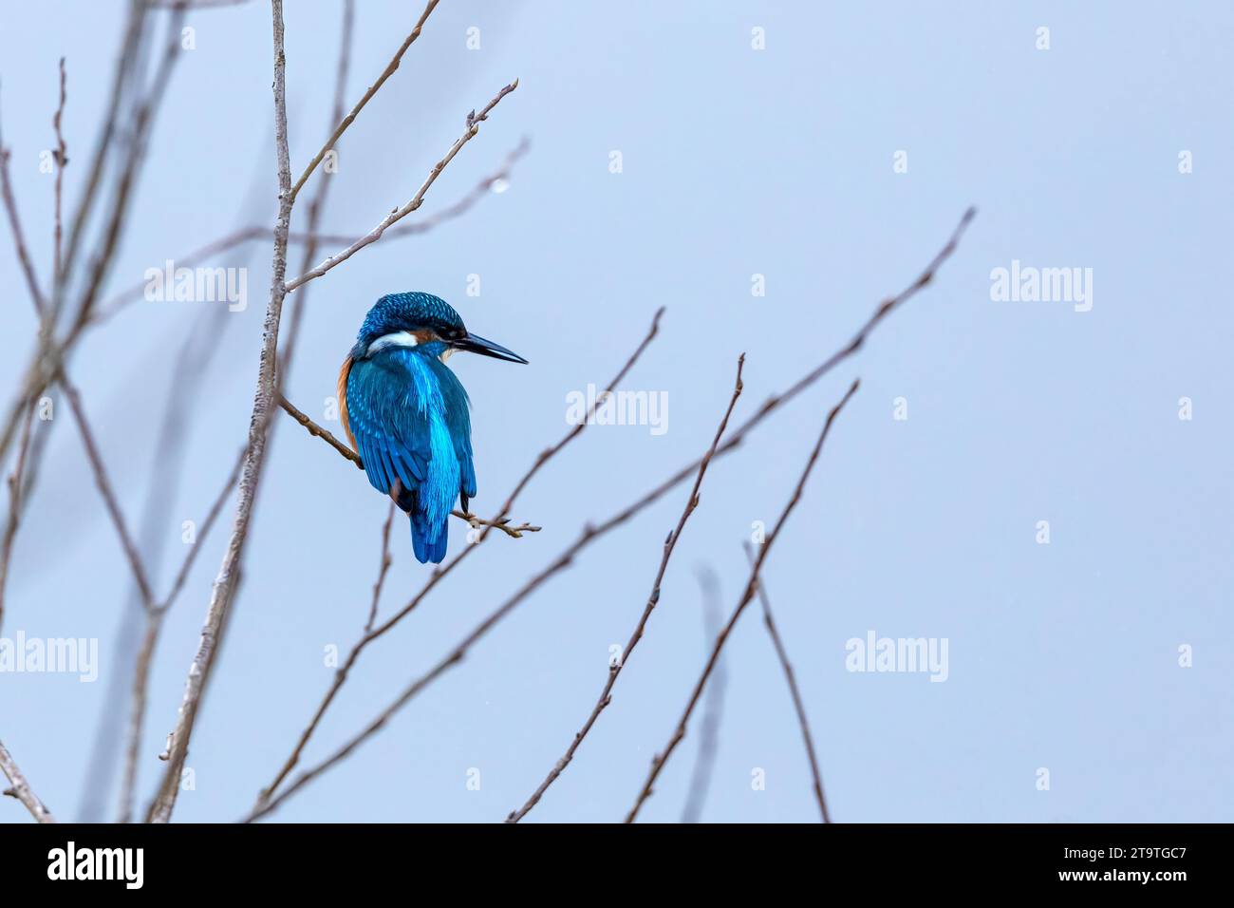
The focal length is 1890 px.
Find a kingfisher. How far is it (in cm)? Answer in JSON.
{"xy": [412, 411], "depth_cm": 80.2}
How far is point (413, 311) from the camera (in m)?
0.873
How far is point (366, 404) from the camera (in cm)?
82.1
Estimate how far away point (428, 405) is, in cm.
80.7
